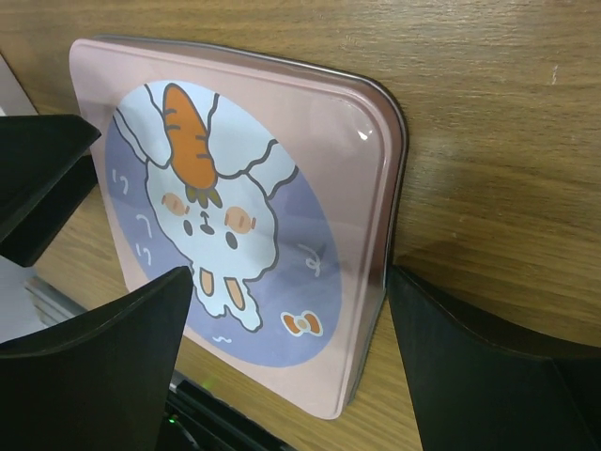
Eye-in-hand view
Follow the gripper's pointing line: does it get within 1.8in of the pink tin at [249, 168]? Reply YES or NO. YES
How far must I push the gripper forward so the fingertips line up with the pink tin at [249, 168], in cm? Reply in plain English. Along where the gripper points, the separation between its tips and the pink tin at [249, 168] is 3.7cm.
